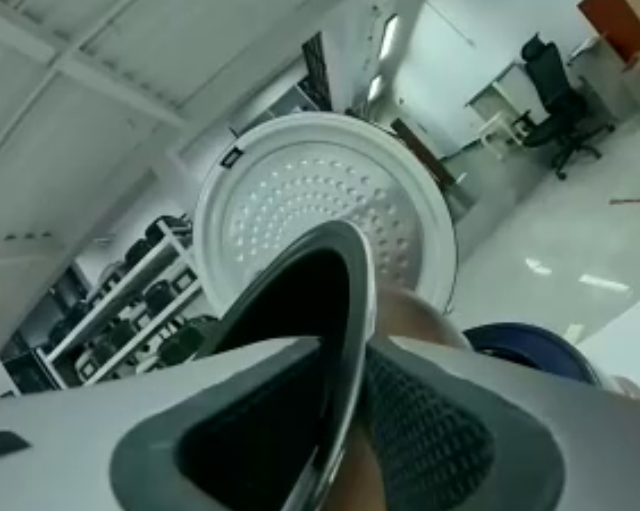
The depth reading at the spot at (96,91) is 6.8 ft.
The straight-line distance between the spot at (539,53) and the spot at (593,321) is 7.6 ft.
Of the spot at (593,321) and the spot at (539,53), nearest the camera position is the spot at (593,321).
